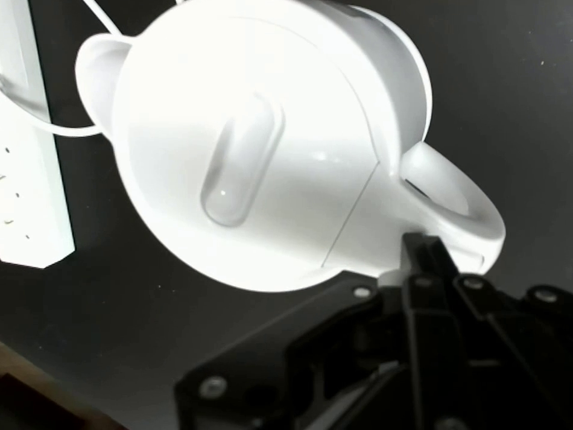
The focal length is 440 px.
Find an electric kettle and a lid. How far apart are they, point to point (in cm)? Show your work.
Electric kettle: pixel (260, 103), depth: about 17.0 cm
Lid: pixel (246, 159), depth: about 17.6 cm
Difference across the image: about 2.2 cm
Depth difference = 17.6 - 17.0 = 0.6 cm
Distance = sqrt(difference across the image^2 + depth difference^2) = sqrt(2.2^2 + 0.6^2) = 2.3 cm
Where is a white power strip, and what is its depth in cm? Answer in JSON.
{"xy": [13, 148], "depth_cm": 39.0}
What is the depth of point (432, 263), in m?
0.143
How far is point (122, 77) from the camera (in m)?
0.173
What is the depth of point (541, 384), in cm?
8.1
